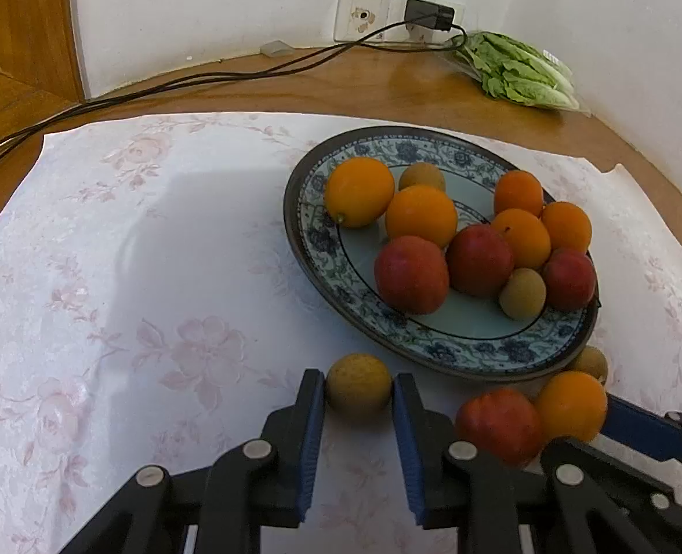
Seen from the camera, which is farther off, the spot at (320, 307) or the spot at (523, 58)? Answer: the spot at (523, 58)
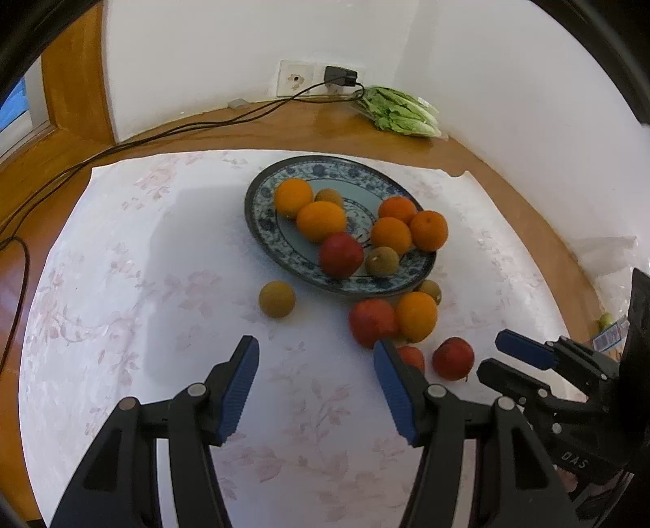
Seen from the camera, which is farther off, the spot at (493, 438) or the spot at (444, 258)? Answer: the spot at (444, 258)
